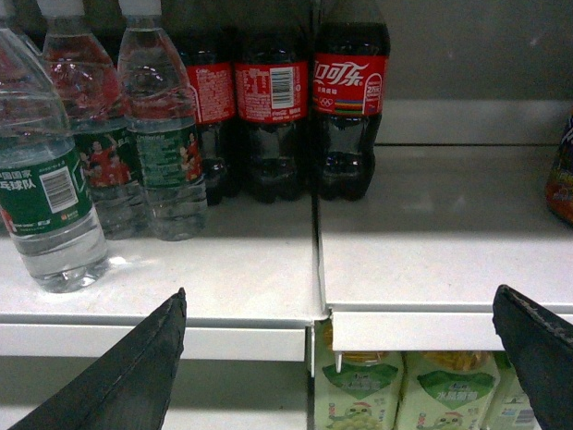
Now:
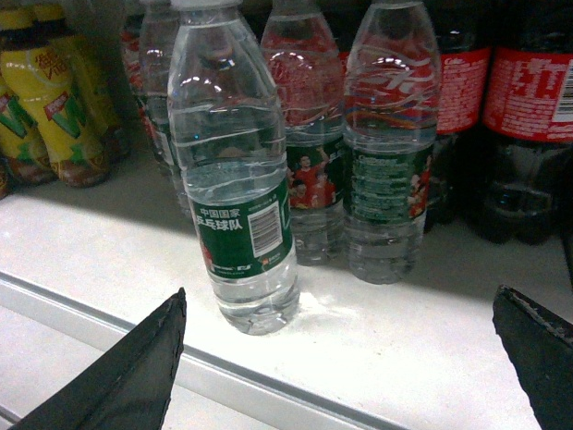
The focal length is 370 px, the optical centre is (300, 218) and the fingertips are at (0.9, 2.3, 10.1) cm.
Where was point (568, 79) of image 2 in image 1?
[272, 80]
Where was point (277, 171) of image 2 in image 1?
[63, 142]
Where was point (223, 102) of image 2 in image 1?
[3, 90]
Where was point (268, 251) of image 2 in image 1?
[65, 207]
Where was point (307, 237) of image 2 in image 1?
[111, 211]
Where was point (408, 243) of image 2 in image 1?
[194, 204]
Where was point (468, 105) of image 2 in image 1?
[221, 102]
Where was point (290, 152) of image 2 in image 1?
[81, 138]
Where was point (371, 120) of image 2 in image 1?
[141, 109]
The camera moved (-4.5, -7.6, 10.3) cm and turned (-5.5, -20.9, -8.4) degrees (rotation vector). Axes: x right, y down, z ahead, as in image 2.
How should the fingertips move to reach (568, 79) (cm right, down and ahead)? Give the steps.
Match in image 1: (272, 80)
Lens distortion: small
Corrected for the turn = (272, 80) rotated by (5.5, 20.9, 8.4) degrees = (437, 37)
Disparity in x = 437 − 568 = -131 px
Pixels from centre = 437 − 300 = 137 px
Depth = (focal length × move right − pixels from centre × move ahead) / disparity = (370 × (-4.5) − 137 × 10.3) / (-131) = (-1665 − 1411.1) / (-131) = -3076.1 / (-131) = 23.5 cm
Right of the camera ≈ 17.2 cm
Down from the camera ≈ -8.9 cm
Offset = (right, down, depth) − fingertips = (17.2, -8.9, 23.5) − (0.9, 2.3, 10.1) = (16.3, -11.2, 13.4) cm
If I closed now, would that point be between the fingertips? no
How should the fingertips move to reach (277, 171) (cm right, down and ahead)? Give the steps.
Match in image 1: (63, 142)
Lens distortion: small
Corrected for the turn = (63, 142) rotated by (5.5, 20.9, 8.4) degrees = (233, 96)
Disparity in y = 96 − 171 = -75 px
Pixels from centre = 96 − 218 = -122 px
Depth = (focal length × move down − pixels from centre × move ahead) / disparity = (370 × (-7.6) − (-122) × 10.3) / (-75) = (-2812 − (-1256.6)) / (-75) = -1555.4 / (-75) = 20.7 cm
Right of the camera = (x − centre x) × depth / focal length = (277 − 300) × 20.7 / 370 = -1.3 cm
Down from the camera = (y − centre y) × depth / focal length = (171 − 218) × 20.7 / 370 = -2.6 cm
Offset = (right, down, depth) − fingertips = (-1.3, -2.6, 20.7) − (0.9, 2.3, 10.1) = (-2.2, -4.9, 10.6) cm
If I closed now, would that point be between the fingertips? no
